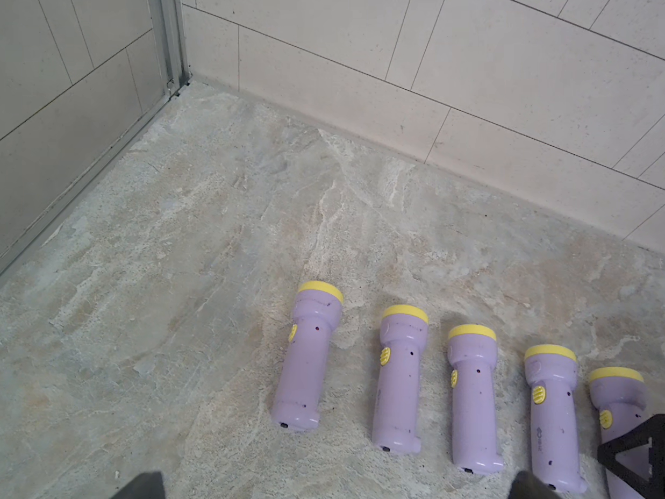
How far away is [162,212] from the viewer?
0.391m

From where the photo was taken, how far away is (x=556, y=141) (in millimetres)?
497

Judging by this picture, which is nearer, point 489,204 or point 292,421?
point 292,421

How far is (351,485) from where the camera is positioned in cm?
27.6

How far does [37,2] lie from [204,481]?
1.380 feet

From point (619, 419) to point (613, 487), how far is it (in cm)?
5.7

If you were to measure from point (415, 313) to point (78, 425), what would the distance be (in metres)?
0.283

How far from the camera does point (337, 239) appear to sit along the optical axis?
1.377 feet

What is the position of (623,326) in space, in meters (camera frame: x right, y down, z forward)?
(0.354, 0.088, 0.430)

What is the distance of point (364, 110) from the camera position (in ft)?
1.790

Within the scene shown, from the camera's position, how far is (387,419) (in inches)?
11.17

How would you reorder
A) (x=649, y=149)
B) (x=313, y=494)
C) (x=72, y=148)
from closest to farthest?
(x=313, y=494) → (x=72, y=148) → (x=649, y=149)

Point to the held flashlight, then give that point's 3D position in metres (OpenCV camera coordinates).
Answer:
(618, 405), at (0.276, 0.142, 0.336)

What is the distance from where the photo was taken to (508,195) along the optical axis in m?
0.532

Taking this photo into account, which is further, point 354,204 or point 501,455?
point 354,204

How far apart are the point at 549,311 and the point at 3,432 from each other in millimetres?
524

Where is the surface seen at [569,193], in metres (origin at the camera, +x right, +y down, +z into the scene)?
(0.348, -0.074, 0.536)

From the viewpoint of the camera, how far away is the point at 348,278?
0.391 metres
